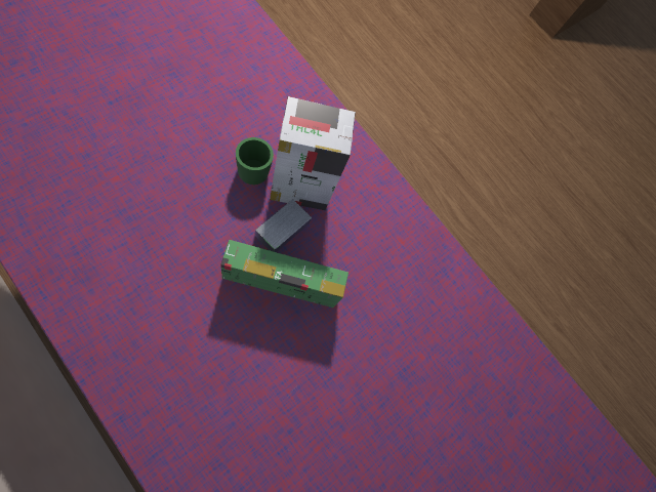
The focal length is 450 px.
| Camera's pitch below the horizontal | 68 deg |
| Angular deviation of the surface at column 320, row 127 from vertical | 90 deg |
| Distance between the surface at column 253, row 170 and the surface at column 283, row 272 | 178 mm |
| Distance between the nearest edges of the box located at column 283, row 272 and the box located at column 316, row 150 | 114 mm |
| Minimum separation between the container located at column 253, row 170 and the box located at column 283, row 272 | 127 mm |
